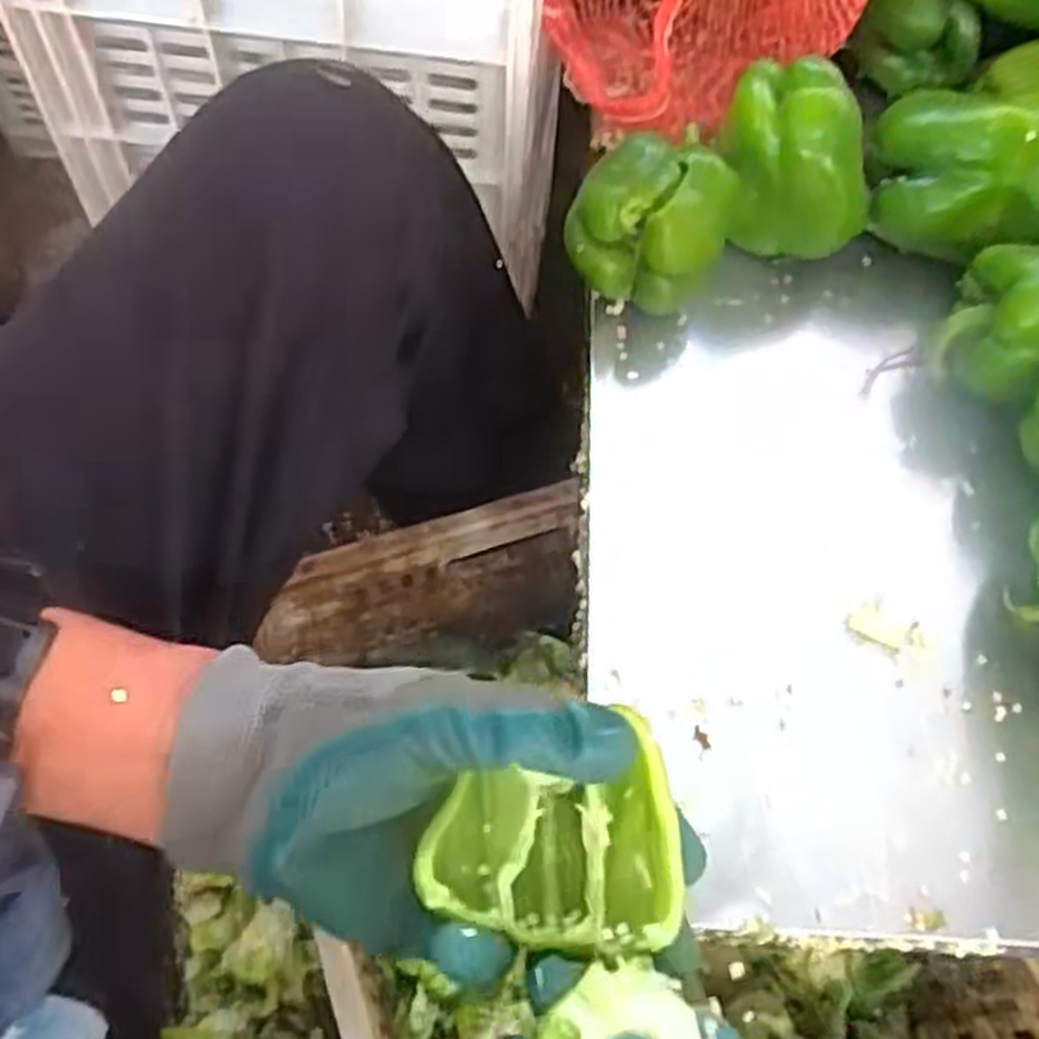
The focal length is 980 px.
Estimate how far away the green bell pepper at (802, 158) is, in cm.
52.3
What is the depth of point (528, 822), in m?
0.312
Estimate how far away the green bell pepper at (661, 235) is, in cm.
52.0
